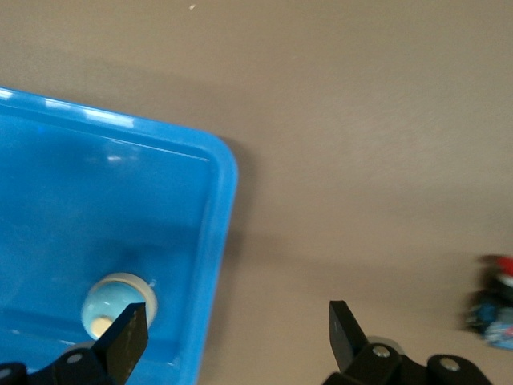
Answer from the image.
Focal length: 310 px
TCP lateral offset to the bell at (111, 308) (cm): left: 11.5
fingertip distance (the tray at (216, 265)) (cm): 10.6
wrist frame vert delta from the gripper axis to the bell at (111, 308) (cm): down: 5.1
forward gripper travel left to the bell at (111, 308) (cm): 9.8
